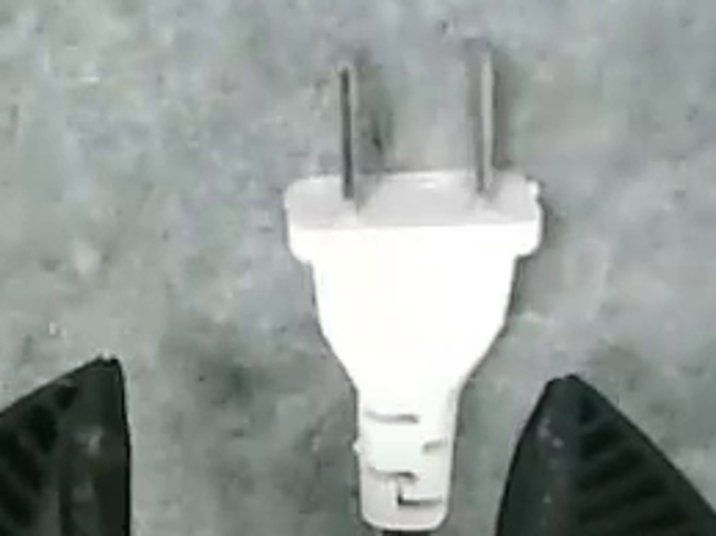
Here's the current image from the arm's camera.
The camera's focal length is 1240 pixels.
From this vantage point, how far off is pixel (548, 1) in millimeters? Tell me briefly. Answer: Roughly 121 mm.
What's the depth to pixel (338, 479) in millimeters? Tell me briefly. Answer: Estimated at 149 mm.
What's the distance from my viewpoint to pixel (324, 225) in millimeters? Tell me briefly. Answer: That's 124 mm.
Depth estimate for pixel (695, 277), please. I need it in millimeters. Tell me briefly. Answer: Somewhere near 137 mm.
Depth reading at pixel (103, 158) in millimeters? Tell me briefly. Answer: Approximately 128 mm.
Give me the direct distance from pixel (532, 462) to pixel (338, 479). I need it in millimeters. Tell me briefly. Answer: ~36 mm
How far do you reckon pixel (695, 277) is from pixel (324, 225) in millimeters? Tell me briefly. Answer: Around 41 mm, point to point.
What is the depth value of pixel (286, 324) in millimeters? Tell me briefly. Answer: It's roughly 139 mm from the lens.
